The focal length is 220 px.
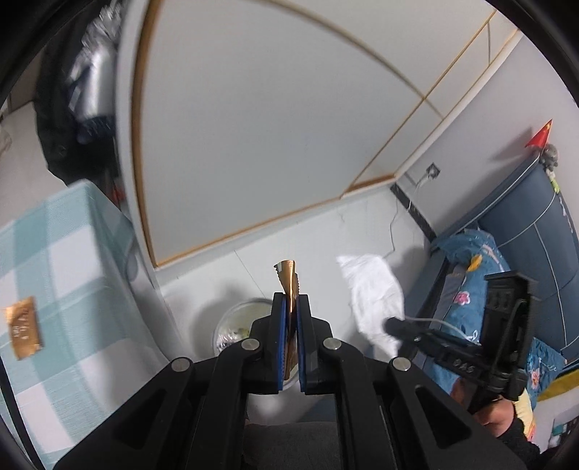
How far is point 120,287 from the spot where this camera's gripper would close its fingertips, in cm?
25.3

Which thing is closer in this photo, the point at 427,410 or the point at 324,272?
the point at 427,410

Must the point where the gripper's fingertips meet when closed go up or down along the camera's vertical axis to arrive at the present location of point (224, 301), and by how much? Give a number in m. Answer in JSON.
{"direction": "down", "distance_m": 0.128}

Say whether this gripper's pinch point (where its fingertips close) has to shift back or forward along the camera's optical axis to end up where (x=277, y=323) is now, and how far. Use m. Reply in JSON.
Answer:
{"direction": "back", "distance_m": 0.046}

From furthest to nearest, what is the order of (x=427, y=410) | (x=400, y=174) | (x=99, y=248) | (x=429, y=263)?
(x=400, y=174), (x=429, y=263), (x=99, y=248), (x=427, y=410)

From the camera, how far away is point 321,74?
27.8 centimetres

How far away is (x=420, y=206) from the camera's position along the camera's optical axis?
4.384 ft

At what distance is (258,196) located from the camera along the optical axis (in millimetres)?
530

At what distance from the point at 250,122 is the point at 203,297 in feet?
1.62

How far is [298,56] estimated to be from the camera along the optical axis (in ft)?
0.74

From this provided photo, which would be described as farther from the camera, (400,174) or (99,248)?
(400,174)

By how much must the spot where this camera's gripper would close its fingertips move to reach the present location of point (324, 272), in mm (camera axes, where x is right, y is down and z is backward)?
(136, 62, -697)

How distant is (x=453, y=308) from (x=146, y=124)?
2.321 feet

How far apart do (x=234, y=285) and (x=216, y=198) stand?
1.057 ft

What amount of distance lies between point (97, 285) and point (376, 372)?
243 millimetres

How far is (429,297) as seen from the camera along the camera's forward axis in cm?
68.2

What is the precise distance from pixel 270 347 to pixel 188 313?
587mm

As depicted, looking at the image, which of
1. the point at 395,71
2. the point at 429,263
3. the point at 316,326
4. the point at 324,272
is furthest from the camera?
the point at 429,263

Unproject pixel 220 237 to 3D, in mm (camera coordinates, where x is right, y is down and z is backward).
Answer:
(-185, -25, -592)

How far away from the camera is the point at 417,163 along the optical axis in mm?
1229

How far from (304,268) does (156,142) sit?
2.137 feet

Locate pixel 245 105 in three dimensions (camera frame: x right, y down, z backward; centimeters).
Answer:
(-6.1, -20.1, -26.6)

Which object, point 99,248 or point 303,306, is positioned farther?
point 99,248

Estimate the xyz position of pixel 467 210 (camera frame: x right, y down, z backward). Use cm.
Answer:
(116.3, -23.2, -108.6)

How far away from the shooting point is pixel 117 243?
34.1 centimetres

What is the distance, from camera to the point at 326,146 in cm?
50.4

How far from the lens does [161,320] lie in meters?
0.52
